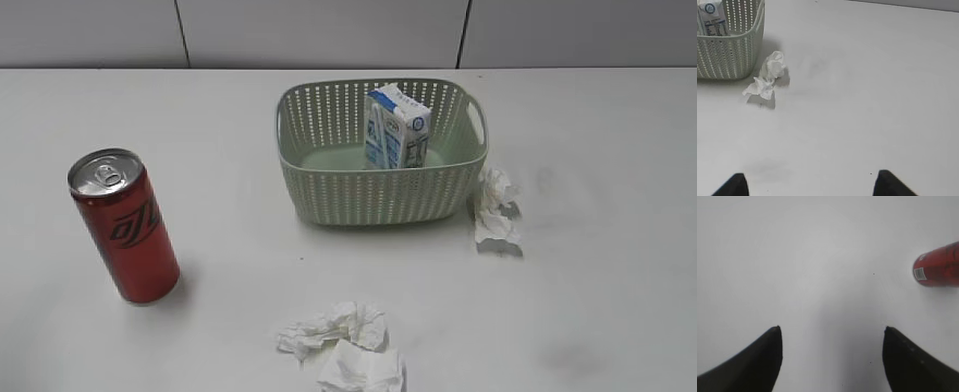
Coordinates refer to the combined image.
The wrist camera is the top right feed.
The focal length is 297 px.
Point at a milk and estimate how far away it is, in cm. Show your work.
Location: (712, 16)
Edges: (698, 21), (725, 14)
Span in the image = sqrt((725 - 698)**2 + (21 - 14)**2) = 28 px
True span ~ 4.3 cm
Distance from the camera = focal length * true span / span in the image = 297 * 4.3 / 28 = 45.6 cm
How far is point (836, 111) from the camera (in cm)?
43.5
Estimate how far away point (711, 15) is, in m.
0.483
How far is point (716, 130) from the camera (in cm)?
41.7
